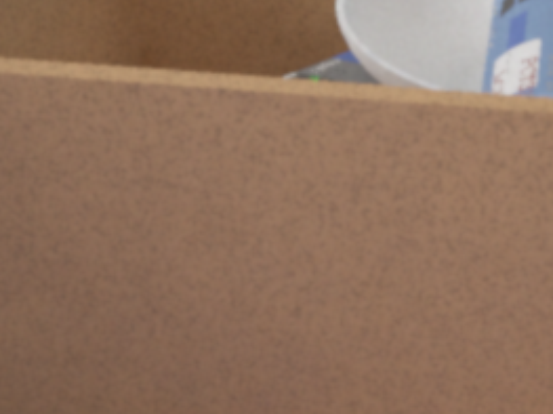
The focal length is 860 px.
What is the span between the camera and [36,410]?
352 millimetres

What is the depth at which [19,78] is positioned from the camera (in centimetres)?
26.3

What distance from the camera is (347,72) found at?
1.357ft

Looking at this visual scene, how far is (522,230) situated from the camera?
259mm
